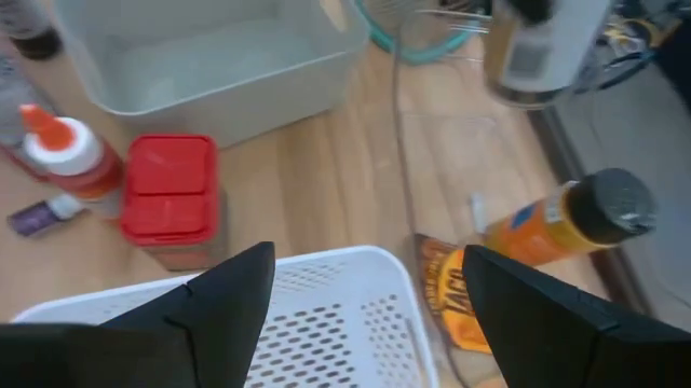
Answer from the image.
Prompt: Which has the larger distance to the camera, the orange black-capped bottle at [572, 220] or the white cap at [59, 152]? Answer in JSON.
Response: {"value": "orange black-capped bottle"}

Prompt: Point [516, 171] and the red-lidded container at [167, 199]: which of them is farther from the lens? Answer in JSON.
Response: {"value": "point [516, 171]"}

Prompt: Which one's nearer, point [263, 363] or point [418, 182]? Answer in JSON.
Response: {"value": "point [263, 363]"}

